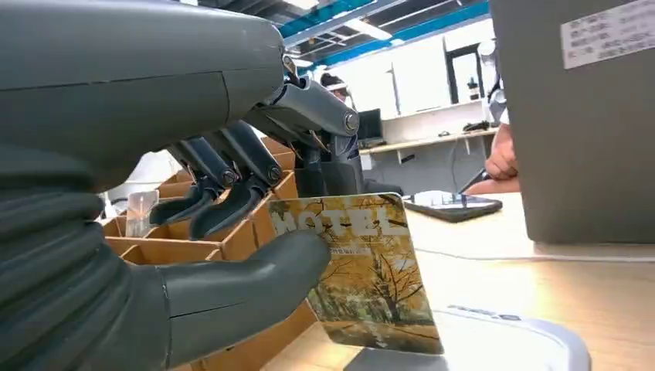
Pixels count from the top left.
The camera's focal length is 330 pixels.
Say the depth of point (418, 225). Approximately 41.3 centimetres
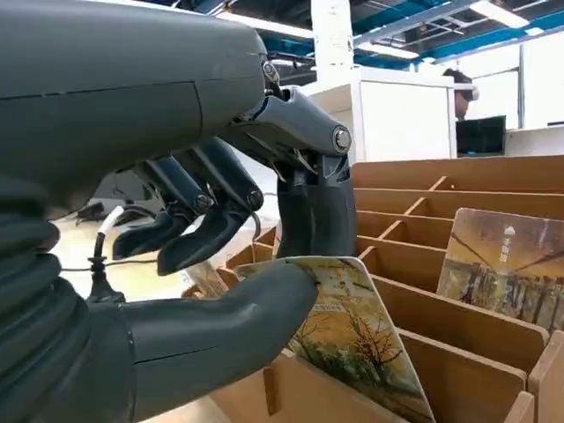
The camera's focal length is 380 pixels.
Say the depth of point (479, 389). Approximately 11.1 centimetres
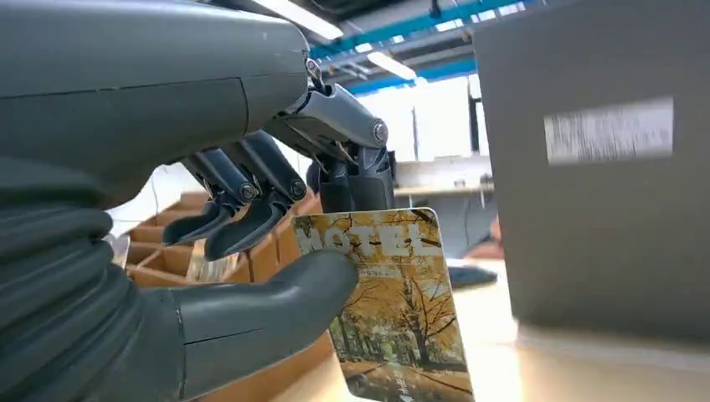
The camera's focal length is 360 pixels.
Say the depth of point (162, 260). Approximately 27.4 centimetres
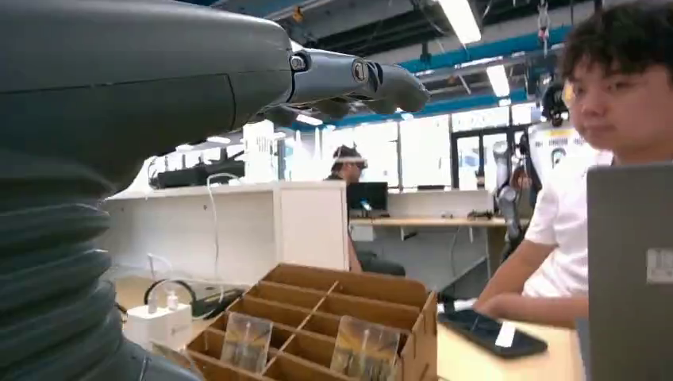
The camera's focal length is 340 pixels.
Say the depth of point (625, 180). Approximately 25.6 centimetres
